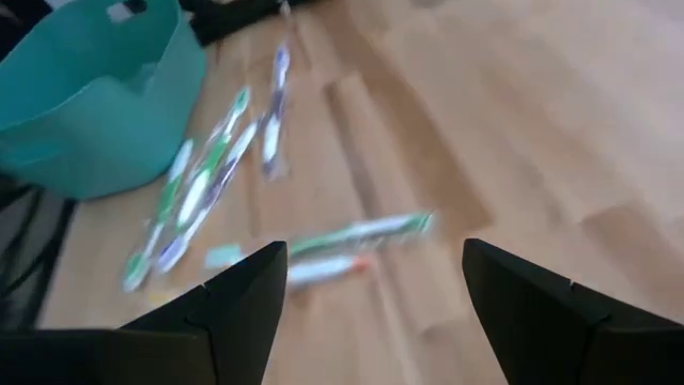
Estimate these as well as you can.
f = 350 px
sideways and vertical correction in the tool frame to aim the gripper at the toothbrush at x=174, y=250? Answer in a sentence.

In gripper coordinates, pointing the fingers straight at the toothbrush at x=174, y=250 calls for a shift of 17.0 centimeters to the left and 10.5 centimeters down.

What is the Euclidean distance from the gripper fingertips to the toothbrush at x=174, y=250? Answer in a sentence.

The toothbrush at x=174, y=250 is located 26.9 centimeters from the end effector's fingertips.

